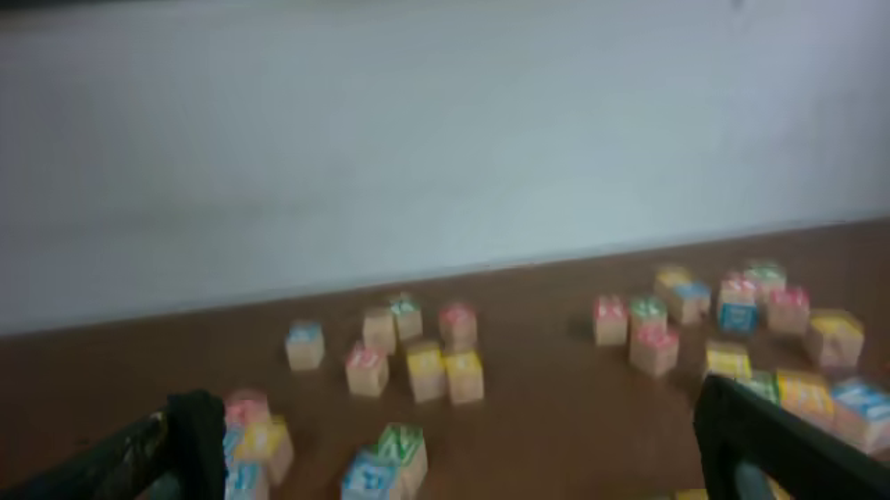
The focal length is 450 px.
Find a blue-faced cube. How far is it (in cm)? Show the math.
Pixel: (369, 477)
Edges: (345, 475), (397, 475)
Size in pixels = 397 − 345 = 52 px
Physical size ≈ 3.5 cm
Depth = focal length × physical size ÷ size in pixels = 450 × 3.5 ÷ 52 = 30.3 cm
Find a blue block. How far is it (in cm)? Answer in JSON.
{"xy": [737, 313], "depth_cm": 46.1}
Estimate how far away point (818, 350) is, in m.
0.408
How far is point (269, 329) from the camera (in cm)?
55.3
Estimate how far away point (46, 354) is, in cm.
54.4
